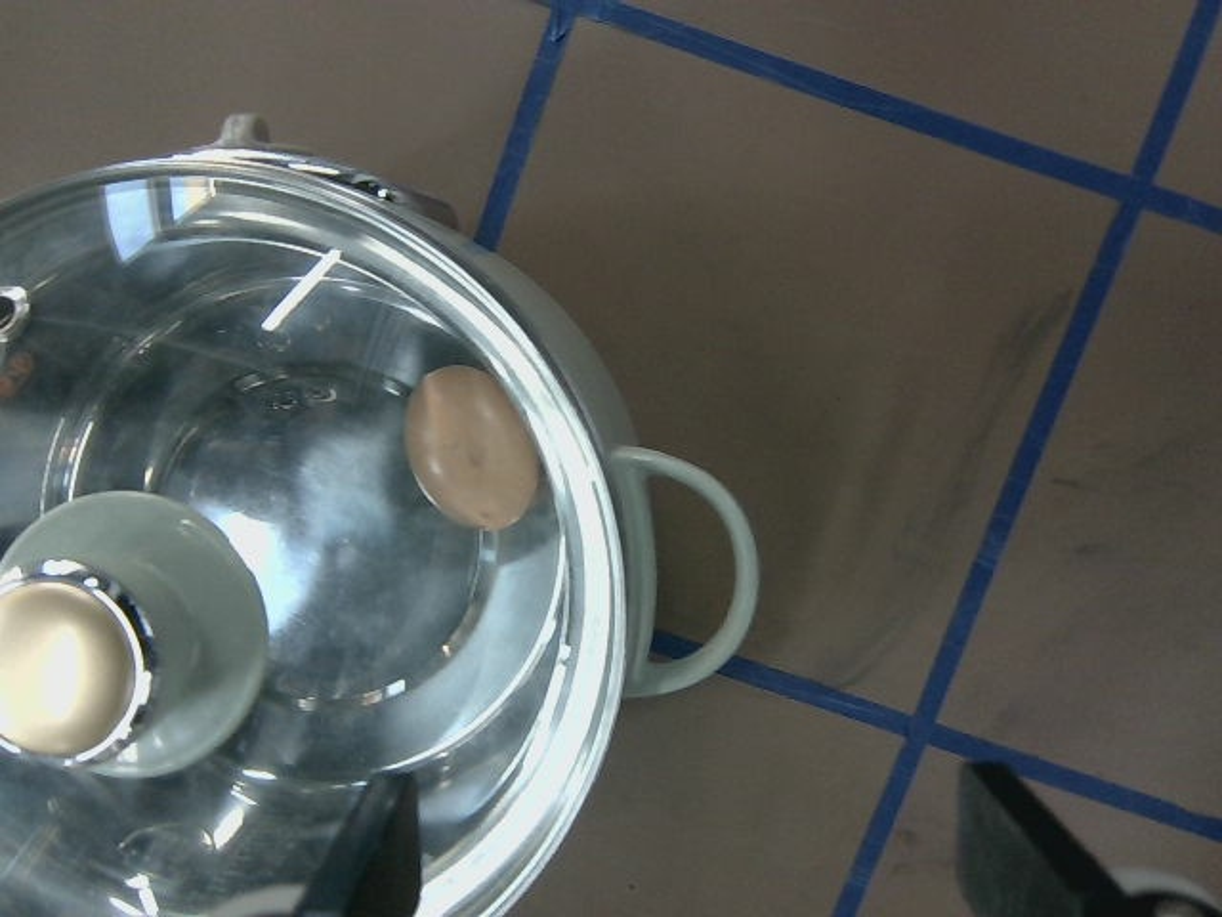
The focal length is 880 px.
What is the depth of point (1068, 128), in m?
0.36
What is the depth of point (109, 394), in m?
0.29
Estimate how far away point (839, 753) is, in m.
0.38
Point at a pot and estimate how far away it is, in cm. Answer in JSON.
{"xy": [235, 314], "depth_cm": 29.0}
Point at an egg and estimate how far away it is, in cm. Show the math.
Position in the image: (472, 457)
Opposite edges: (431, 373), (507, 525)
Span in the image = sqrt((507 - 431)^2 + (525 - 373)^2) = 170 px
Actual span ≈ 5.8 cm
Distance = focal length * actual span / span in the image = 880 * 5.8 / 170 = 30.0 cm
